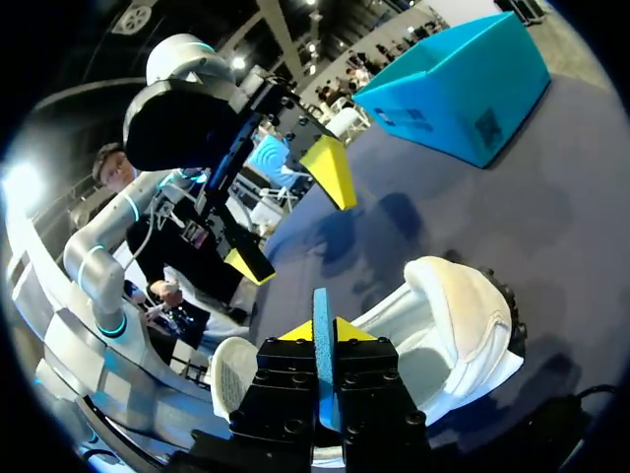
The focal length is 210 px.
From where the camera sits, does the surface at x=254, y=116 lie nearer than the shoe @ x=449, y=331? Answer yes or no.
No
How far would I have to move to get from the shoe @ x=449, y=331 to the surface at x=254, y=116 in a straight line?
165 millimetres
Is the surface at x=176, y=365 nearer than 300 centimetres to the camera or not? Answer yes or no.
Yes
